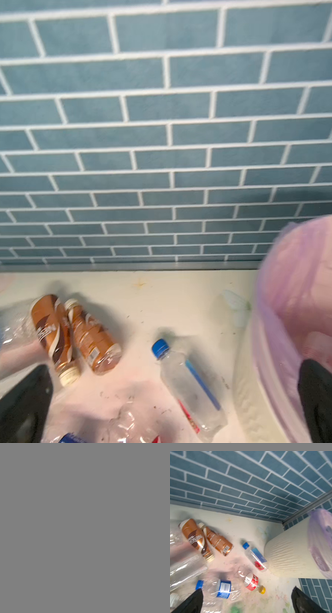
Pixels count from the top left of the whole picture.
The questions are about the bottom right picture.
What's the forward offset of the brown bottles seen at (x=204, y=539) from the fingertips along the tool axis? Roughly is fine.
25 centimetres

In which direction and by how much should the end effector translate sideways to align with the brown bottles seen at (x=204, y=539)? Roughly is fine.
left 16 centimetres

